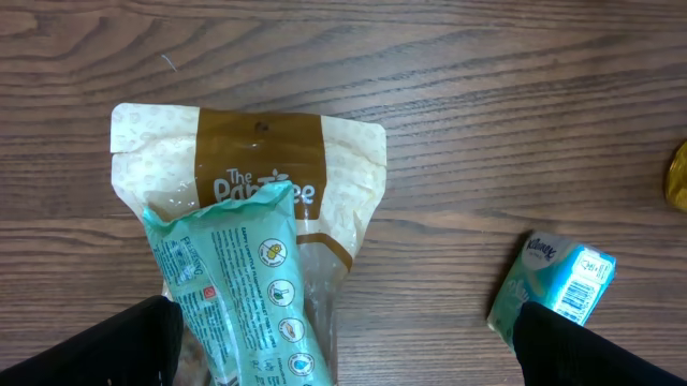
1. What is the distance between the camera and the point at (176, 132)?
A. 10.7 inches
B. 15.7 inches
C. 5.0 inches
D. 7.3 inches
D.
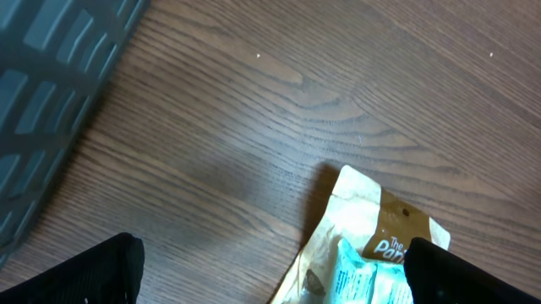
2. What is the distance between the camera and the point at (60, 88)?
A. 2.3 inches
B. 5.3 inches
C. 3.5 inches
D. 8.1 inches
B.
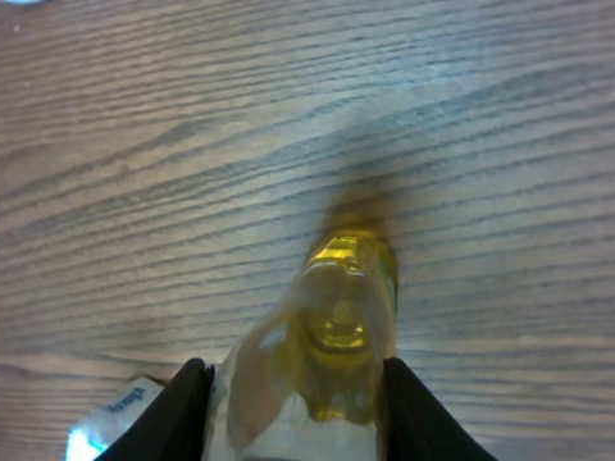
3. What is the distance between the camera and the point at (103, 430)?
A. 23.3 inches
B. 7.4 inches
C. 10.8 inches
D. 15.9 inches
B.
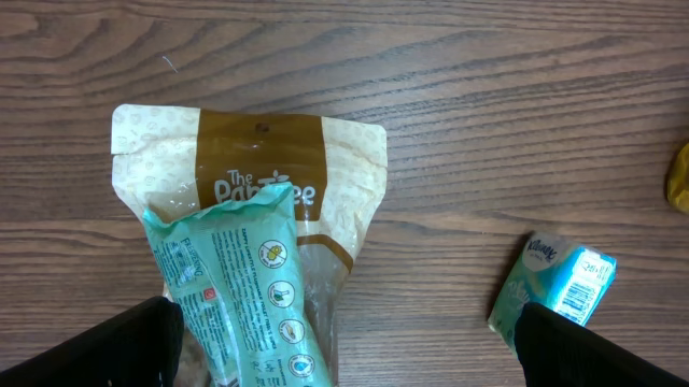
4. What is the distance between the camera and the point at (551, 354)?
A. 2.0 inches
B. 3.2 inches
B.
